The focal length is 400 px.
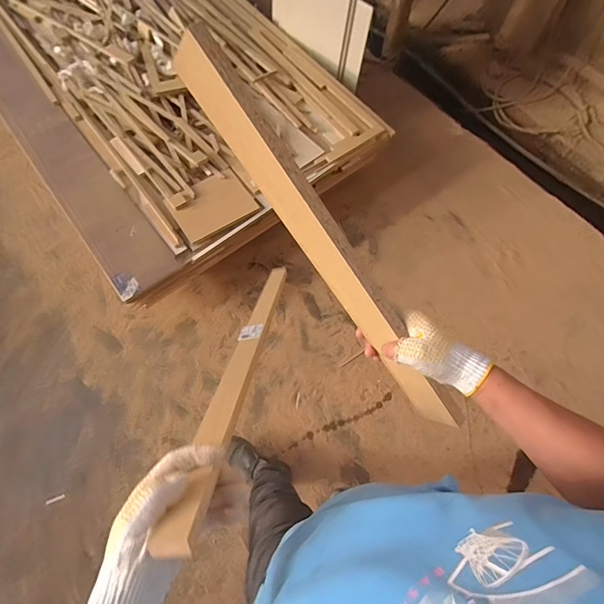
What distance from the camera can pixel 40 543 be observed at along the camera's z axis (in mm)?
1309

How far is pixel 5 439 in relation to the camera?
1.434 meters

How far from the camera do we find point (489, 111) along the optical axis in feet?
6.918

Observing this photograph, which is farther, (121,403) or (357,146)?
(357,146)

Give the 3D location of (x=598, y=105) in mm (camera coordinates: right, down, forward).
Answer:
(1474, -978, 1980)

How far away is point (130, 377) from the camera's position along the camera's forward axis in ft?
4.975

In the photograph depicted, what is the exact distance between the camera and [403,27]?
2071mm

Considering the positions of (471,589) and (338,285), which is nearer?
(471,589)

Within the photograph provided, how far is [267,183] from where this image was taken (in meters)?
0.455

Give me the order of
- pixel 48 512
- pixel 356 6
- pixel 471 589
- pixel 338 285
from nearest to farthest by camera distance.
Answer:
pixel 471 589
pixel 338 285
pixel 48 512
pixel 356 6

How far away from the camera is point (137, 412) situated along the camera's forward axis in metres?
1.467

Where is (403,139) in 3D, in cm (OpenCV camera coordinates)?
(45.5, -72.3, 177.5)

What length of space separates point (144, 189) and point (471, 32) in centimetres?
188.9

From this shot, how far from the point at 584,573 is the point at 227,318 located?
1463 mm

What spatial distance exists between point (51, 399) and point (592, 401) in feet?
6.637

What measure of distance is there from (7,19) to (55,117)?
60.3 centimetres

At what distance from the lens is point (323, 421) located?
4.843 ft

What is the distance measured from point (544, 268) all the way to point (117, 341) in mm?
1792

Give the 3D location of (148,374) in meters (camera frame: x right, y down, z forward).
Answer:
(-0.584, 0.278, 1.519)

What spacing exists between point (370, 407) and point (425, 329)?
106.1cm

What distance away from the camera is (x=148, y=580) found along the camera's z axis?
1.176 ft

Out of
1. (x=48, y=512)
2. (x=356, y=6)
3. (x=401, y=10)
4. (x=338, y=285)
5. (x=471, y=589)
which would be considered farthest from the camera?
(x=401, y=10)
